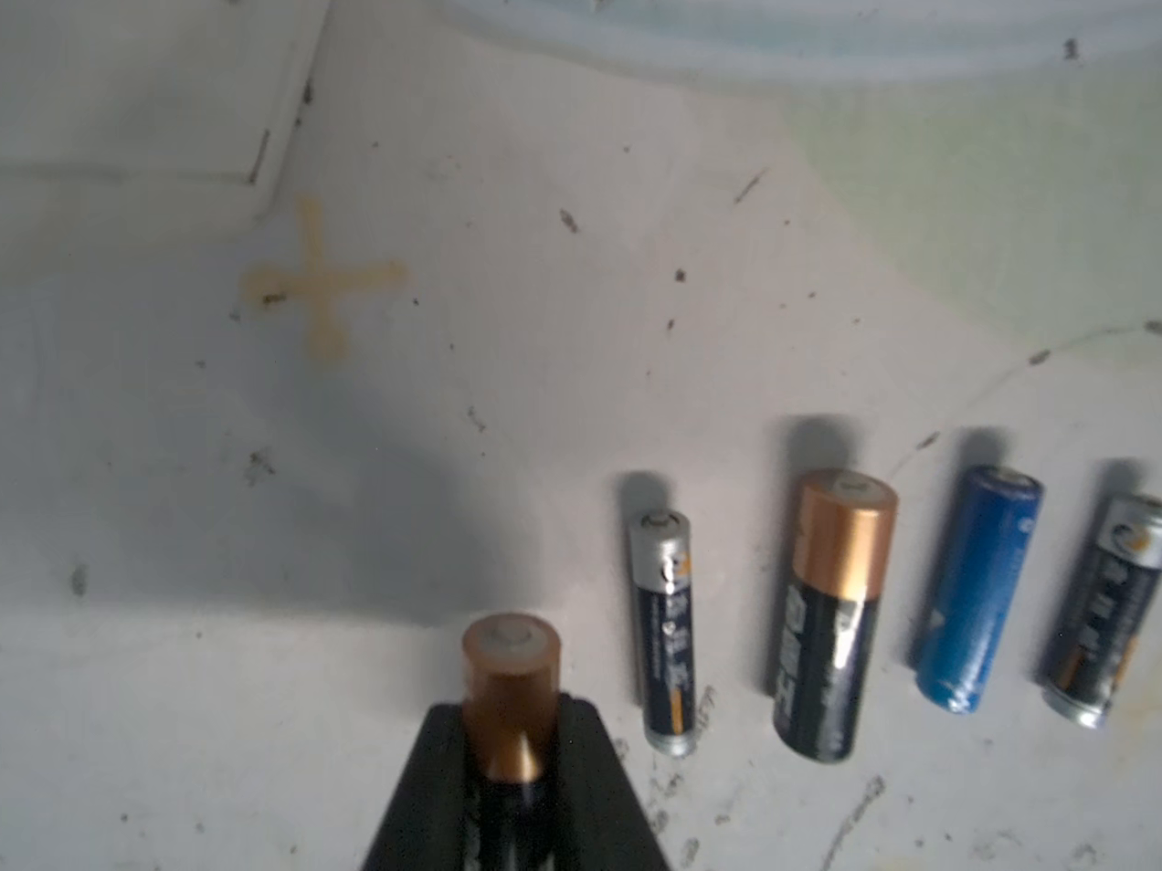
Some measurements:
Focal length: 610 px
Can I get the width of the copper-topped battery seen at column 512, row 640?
1.2 cm
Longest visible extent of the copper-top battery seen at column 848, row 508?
4.9 cm
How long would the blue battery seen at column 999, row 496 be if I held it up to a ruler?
4.4 cm
